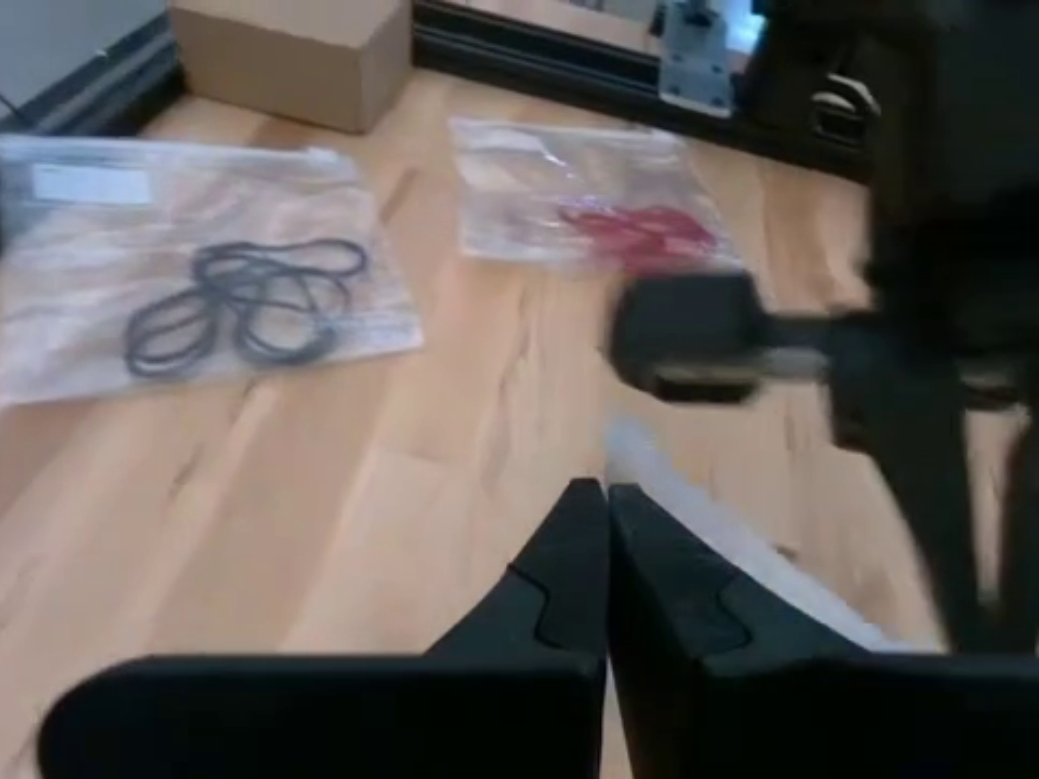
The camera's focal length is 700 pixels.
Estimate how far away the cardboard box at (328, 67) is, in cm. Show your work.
True span ~ 13.5 cm
Endpoints: (182, 67), (410, 67)
Apparent span = 410 - 182 = 228 px
Depth = focal length * true span / apparent span = 700 * 13.5 / 228 = 41.4 cm
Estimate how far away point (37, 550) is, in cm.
22.7
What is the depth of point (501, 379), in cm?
31.2
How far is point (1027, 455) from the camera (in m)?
0.155
